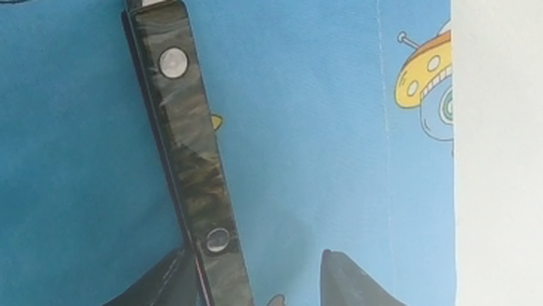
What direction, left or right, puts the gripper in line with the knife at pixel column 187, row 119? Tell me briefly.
Left, no doubt.
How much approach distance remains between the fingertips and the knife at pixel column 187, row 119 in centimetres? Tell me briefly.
Approximately 1.2 cm.
